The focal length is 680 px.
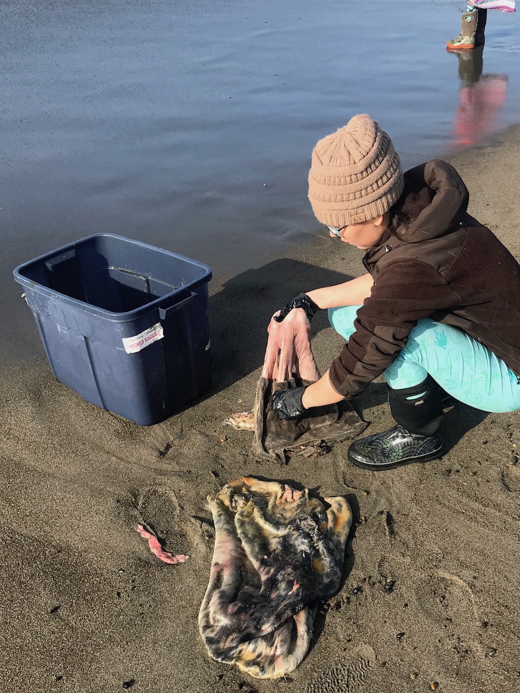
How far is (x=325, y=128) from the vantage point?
6.47 meters

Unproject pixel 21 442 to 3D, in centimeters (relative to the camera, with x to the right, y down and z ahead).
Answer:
(-113, 46, 327)

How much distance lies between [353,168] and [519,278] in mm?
829

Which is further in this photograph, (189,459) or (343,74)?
(343,74)

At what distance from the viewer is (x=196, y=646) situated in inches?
91.5

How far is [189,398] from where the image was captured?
136 inches

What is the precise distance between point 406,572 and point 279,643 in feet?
1.98

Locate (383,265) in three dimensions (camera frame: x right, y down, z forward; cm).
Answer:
(45, -29, 247)

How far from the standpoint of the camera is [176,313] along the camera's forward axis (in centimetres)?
309

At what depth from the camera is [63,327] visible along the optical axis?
318 cm

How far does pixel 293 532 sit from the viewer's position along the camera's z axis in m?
2.63

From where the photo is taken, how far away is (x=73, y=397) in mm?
3531

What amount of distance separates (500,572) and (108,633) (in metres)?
1.47

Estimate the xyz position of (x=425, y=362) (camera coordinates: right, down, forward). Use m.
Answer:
(0.68, 0.07, 2.76)

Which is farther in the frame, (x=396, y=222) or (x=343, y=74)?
(x=343, y=74)

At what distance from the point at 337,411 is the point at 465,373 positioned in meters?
0.68

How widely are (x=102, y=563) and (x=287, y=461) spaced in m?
0.92

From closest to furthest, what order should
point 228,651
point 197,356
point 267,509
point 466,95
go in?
point 228,651
point 267,509
point 197,356
point 466,95

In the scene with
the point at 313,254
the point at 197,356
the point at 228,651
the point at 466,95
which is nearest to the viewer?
the point at 228,651

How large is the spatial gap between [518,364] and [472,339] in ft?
0.67

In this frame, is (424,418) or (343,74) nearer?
(424,418)

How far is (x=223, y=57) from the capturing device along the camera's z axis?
848cm

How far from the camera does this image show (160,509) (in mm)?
2884
